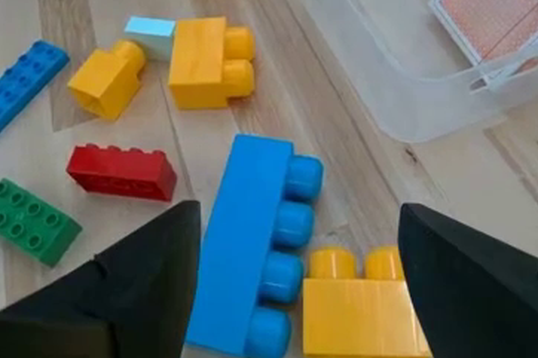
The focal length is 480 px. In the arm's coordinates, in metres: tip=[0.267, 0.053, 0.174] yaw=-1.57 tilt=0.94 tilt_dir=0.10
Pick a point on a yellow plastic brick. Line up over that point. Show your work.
Yellow plastic brick: pixel (360, 321)
Spot straight below the gripper: (317, 346)
Error right in the picture: about 0.022 m
Error up in the picture: about 0.012 m
Picture right, in the arm's axes = (cos(yaw), sin(yaw)) = (cos(-1.57), sin(-1.57)) = (0.001, -1.000)
Picture up, in the arm's axes = (-sin(yaw), cos(yaw)) = (1.000, 0.001)
Move = error right * picture right + error up * picture up = 0.022 * (0.001, -1.000) + 0.012 * (1.000, 0.001) = (0.012, -0.022) m
Target = tip + move = (0.267, 0.053) + (0.012, -0.022) = (0.279, 0.031) m
Length of the move = sqrt(0.012^2 + (-0.022)^2) = 0.025 m
Lined up before moving (within 0.02 m)? 0.025 >= 0.02, so no
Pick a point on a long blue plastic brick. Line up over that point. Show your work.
Long blue plastic brick: pixel (12, 91)
Spot straight below the gripper: (317, 346)
Error right in the picture: about -0.227 m
Error up in the picture: about 0.191 m
Picture right, in the arm's axes = (cos(yaw), sin(yaw)) = (cos(-1.57), sin(-1.57)) = (0.001, -1.000)
Picture up, in the arm's axes = (-sin(yaw), cos(yaw)) = (1.000, 0.001)
Move = error right * picture right + error up * picture up = -0.227 * (0.001, -1.000) + 0.191 * (1.000, 0.001) = (0.191, 0.227) m
Target = tip + move = (0.267, 0.053) + (0.191, 0.227) = (0.458, 0.280) m
Length of the move = sqrt(0.191^2 + 0.227^2) = 0.297 m
Lined up before moving (within 0.02 m)? 0.297 >= 0.02, so no
